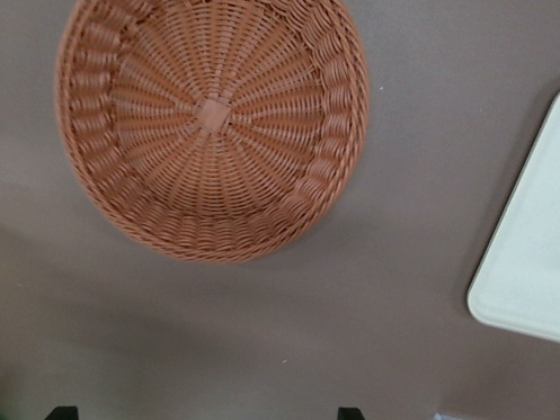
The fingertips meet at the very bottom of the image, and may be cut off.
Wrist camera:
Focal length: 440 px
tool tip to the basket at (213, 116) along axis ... 12 in
